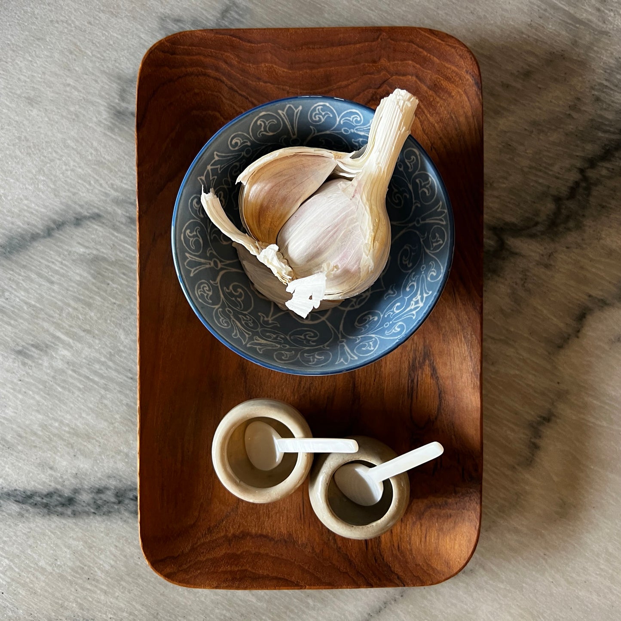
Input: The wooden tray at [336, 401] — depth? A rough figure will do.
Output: 36 cm
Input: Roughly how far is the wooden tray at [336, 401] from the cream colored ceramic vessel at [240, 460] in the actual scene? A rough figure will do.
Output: 5 cm
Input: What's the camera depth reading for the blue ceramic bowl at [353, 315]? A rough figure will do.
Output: 35 cm
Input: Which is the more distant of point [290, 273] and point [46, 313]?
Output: point [46, 313]
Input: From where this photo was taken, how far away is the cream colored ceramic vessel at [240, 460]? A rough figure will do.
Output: 35 cm
